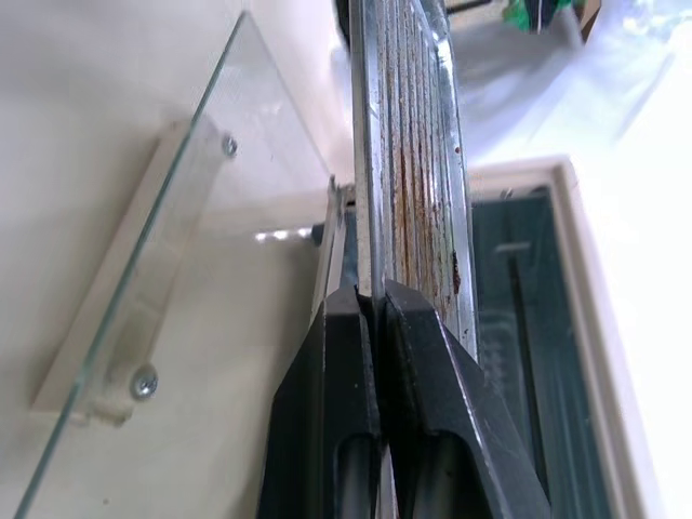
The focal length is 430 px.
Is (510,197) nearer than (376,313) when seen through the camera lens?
No

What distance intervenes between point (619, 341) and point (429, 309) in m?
0.176

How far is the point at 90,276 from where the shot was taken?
161 mm

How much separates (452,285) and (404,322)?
4.76 inches

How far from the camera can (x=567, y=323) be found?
9.10 inches

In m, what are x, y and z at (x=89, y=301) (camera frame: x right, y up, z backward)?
(-0.094, -0.016, -0.159)

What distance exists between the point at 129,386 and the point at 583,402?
8.23 inches

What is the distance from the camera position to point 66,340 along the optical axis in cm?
14.9

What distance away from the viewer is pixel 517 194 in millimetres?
284

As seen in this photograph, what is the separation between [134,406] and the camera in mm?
166

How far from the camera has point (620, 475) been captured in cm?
17.9

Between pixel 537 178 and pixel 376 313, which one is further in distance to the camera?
pixel 537 178

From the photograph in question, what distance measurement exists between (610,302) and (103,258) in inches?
9.32

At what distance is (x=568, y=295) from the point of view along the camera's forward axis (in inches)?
9.21

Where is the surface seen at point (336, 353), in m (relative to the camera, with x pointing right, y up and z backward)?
(-0.001, -0.014, -0.066)

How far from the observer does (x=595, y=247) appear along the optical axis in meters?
0.233

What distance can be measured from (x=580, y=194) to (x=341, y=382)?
0.803 feet

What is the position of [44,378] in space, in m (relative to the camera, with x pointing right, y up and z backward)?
(-0.098, -0.040, -0.140)

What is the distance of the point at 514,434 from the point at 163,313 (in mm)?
162

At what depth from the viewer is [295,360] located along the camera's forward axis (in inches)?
2.78
